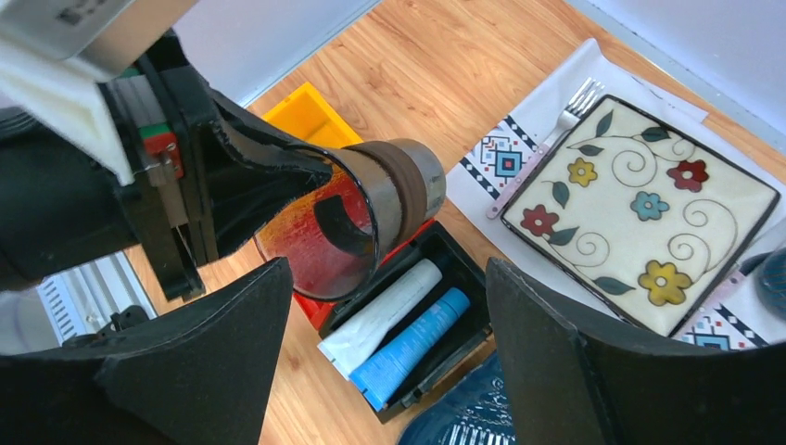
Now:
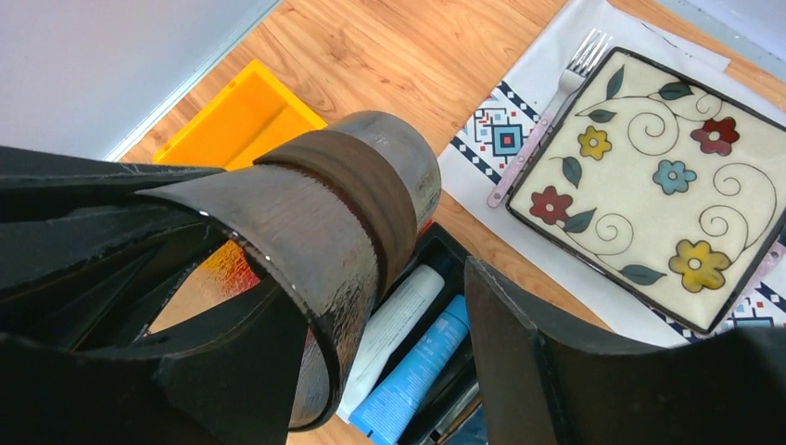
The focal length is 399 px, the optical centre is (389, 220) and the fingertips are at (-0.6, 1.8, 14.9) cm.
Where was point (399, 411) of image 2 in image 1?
[391, 375]
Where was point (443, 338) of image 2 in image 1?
[435, 320]
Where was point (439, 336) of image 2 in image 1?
[432, 317]
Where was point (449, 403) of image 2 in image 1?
[433, 370]
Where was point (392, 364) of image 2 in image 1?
[390, 337]
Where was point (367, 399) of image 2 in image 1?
[366, 362]
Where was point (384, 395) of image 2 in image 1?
[380, 360]
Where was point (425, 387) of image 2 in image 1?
[416, 358]
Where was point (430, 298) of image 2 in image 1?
[428, 287]
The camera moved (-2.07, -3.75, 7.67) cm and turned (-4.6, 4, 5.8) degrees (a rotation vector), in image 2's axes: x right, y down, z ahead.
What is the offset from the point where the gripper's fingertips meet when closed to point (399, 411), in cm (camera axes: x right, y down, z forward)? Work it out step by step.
Same point in image 1: (391, 375)
Lens distortion: small
Corrected for the turn = (391, 375) rotated by (4.6, -4, -5.8) degrees = (377, 340)
Parallax in y = 340 − 411 = -71 px
Pixels from centre = 340 − 220 = 120 px
Depth = (focal length × move down − pixels from centre × move ahead) ÷ parallax = (399 × (-3.75) − 120 × 7.67) ÷ (-71) = (-1496.25 − 920.4) ÷ (-71) = -2416.65 ÷ (-71) = 34.0 cm
Right of the camera = (x − centre x) × depth ÷ focal length = (399 − 389) × 34.0 ÷ 399 = 0.9 cm
Down from the camera = (y − centre y) × depth ÷ focal length = (411 − 220) × 34.0 ÷ 399 = 16.3 cm
From the fingertips = (right, down, depth) − fingertips = (0.9, 16.3, 34.0) − (-0.6, 1.8, 14.9) = (1.5, 14.5, 19.1) cm
Between the fingers? no
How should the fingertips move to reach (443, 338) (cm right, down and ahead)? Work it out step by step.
Same point in image 1: (435, 320)
Lens distortion: small
Corrected for the turn = (435, 320) rotated by (4.6, -4, -5.8) degrees = (415, 282)
Parallax in y = 282 − 338 = -56 px
Pixels from centre = 282 − 220 = 62 px
Depth = (focal length × move down − pixels from centre × move ahead) ÷ parallax = (399 × (-3.75) − 62 × 7.67) ÷ (-56) = (-1496.25 − 475.54) ÷ (-56) = -1971.79 ÷ (-56) = 35.2 cm
Right of the camera = (x − centre x) × depth ÷ focal length = (443 − 389) × 35.2 ÷ 399 = 4.8 cm
Down from the camera = (y − centre y) × depth ÷ focal length = (338 − 220) × 35.2 ÷ 399 = 10.4 cm
From the fingertips = (right, down, depth) − fingertips = (4.8, 10.4, 35.2) − (-0.6, 1.8, 14.9) = (5.4, 8.6, 20.3) cm
Between the fingers? no
